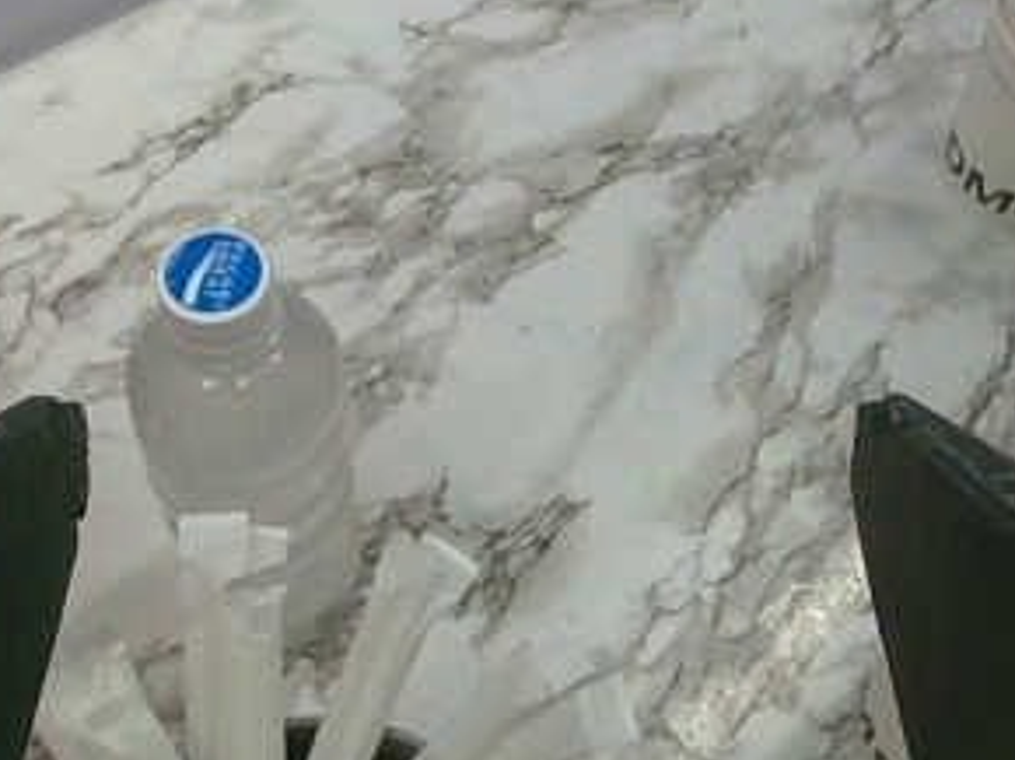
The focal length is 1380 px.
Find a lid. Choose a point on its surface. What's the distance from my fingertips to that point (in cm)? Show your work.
Where the fingertips would meet: pixel (461, 431), depth: about 14.9 cm
Lid: pixel (211, 278), depth: about 34.8 cm
Ahead = object depth - fingertip depth = 34.8 - 14.9 = 19.9 cm
Right of the fingertips: about -7.2 cm
Down from the fingertips: about -1.4 cm
Total distance = sqrt(ahead^2 + right^2 + down^2) = sqrt(19.9^2 + (-7.2)^2 + (-1.4)^2) = 21.2 cm
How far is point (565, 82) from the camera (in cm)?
67.0
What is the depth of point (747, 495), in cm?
55.3
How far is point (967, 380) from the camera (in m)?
0.591
